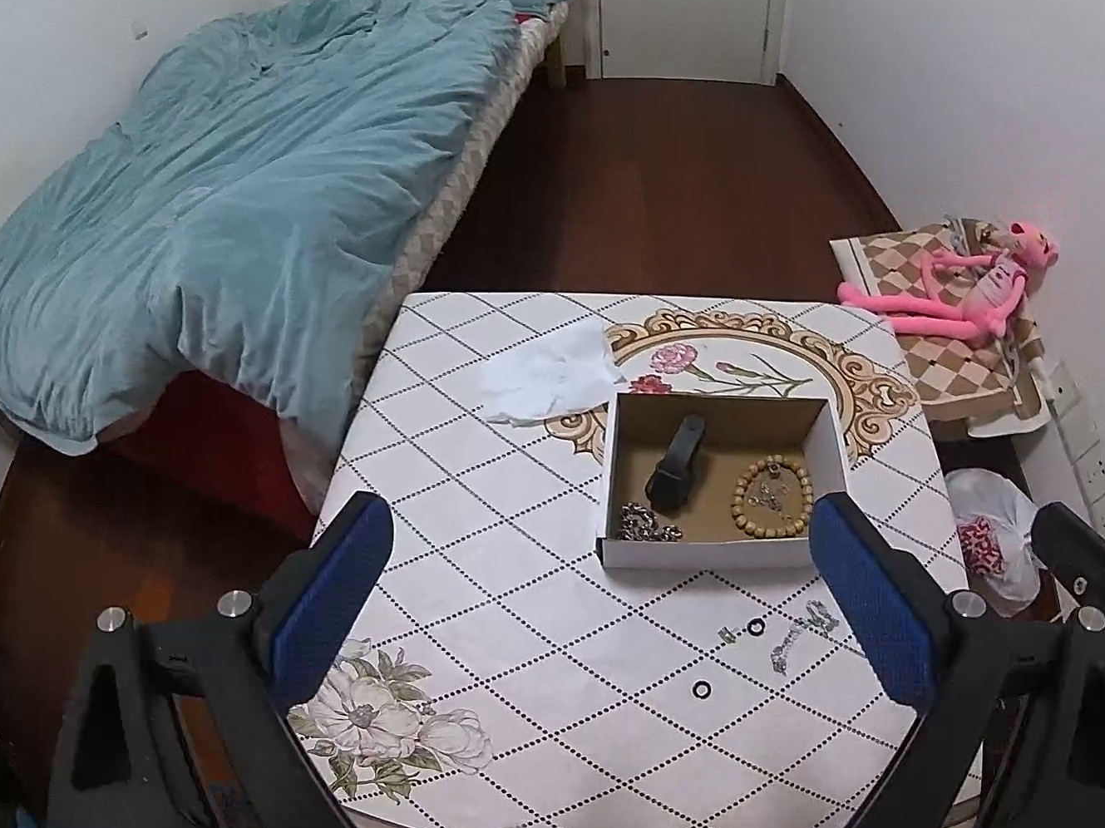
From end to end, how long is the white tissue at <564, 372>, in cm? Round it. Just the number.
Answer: 13
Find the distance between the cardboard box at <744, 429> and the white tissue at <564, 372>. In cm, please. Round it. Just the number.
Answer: 17
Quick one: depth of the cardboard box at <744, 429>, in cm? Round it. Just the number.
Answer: 41
